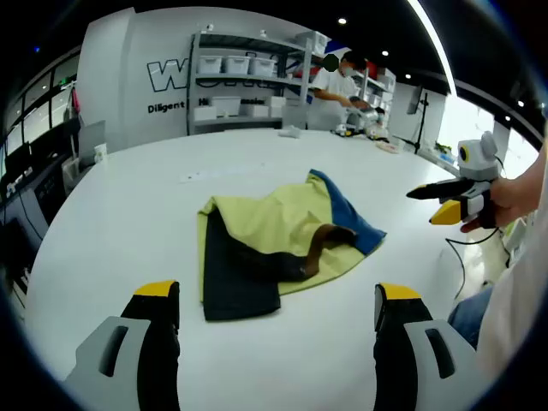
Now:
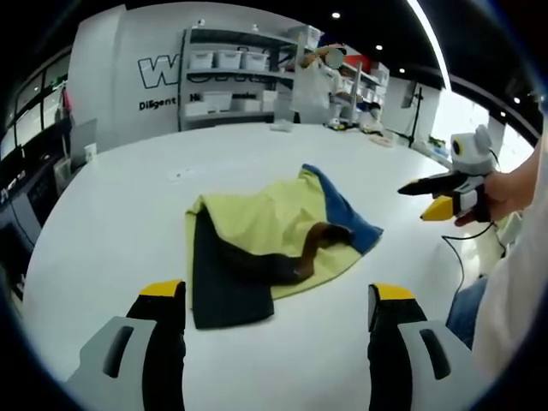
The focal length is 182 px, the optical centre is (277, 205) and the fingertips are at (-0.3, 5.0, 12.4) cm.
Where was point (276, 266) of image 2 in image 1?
[283, 264]
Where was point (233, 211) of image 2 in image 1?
[243, 213]
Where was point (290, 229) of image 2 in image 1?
[297, 230]
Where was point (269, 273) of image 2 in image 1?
[276, 270]
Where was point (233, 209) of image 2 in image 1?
[243, 210]
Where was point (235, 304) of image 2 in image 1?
[244, 298]
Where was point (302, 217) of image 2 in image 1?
[309, 220]
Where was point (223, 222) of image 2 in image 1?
[234, 222]
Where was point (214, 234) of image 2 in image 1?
[225, 233]
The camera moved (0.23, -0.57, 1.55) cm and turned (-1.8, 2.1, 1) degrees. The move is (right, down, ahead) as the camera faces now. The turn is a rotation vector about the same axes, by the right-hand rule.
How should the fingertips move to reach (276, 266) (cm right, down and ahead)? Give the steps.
In image 1: (283, 264)
Lens distortion: small
Without the rotation = (283, 264) rotated by (1.8, -2.1, -1) degrees = (277, 258)
Disparity in y = 258 - 266 = -8 px, too small to triangulate
Estimated depth ≈ 20.4 cm
Right of the camera ≈ -0.1 cm
Down from the camera ≈ 7.2 cm
From the fingertips = (right, down, depth) - fingertips = (-0.1, 7.2, 20.4) - (-0.3, 5.0, 12.4) = (0.2, 2.2, 8.0) cm
Between the fingers? no
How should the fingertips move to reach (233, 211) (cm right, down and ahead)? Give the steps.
In image 1: (243, 213)
Lens distortion: small
Without the rotation = (243, 213) rotated by (1.8, -2.1, -1) degrees = (236, 208)
Disparity in x = 236 - 233 = 3 px, too small to triangulate
Estimated depth ≈ 25.9 cm
Right of the camera ≈ -6.4 cm
Down from the camera ≈ 1.0 cm
From the fingertips = (right, down, depth) - fingertips = (-6.4, 1.0, 25.9) - (-0.3, 5.0, 12.4) = (-6.1, -4.0, 13.5) cm
Between the fingers? no
